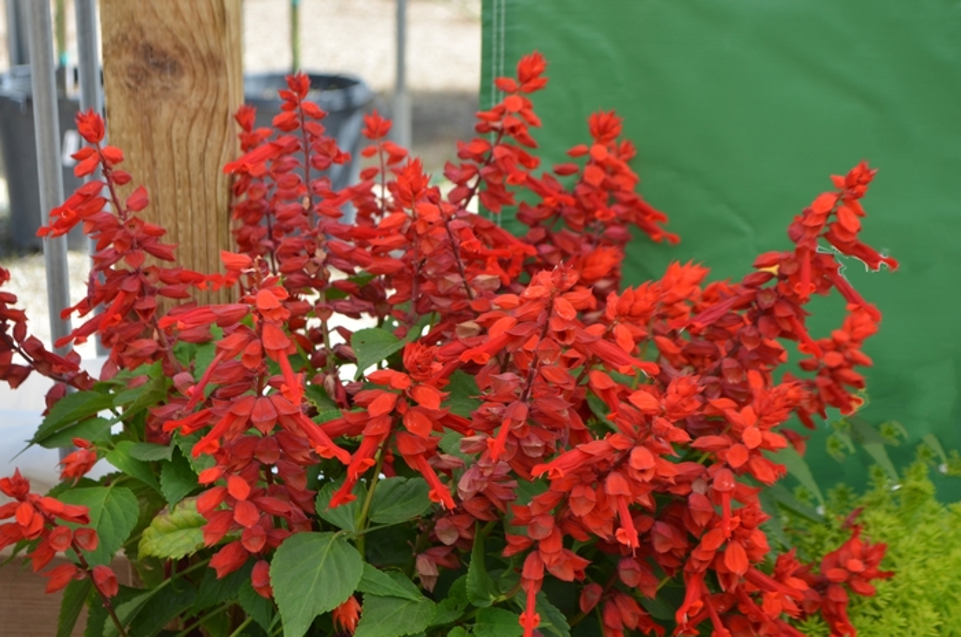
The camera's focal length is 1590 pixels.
**Estimate the camera's range to the plant stem at pixel (369, 497).**
About 81.5 centimetres

**How far into the scene is the broad green leaf at pixel (479, 577), counting from the camera?**
About 81.2 centimetres

**Please tell me the depth of the spot at (718, 154) as seen from the camera.**
About 117.2 centimetres

**If I'm looking through this camera, how far away is the spot at (512, 40)?**
About 117.9 centimetres

**How far does the camera sit from the spot at (541, 36)?**
About 117.8 centimetres

**How distant is the broad green leaf at pixel (479, 577) from the plant stem at pixel (369, 497)?**
About 6.9 centimetres

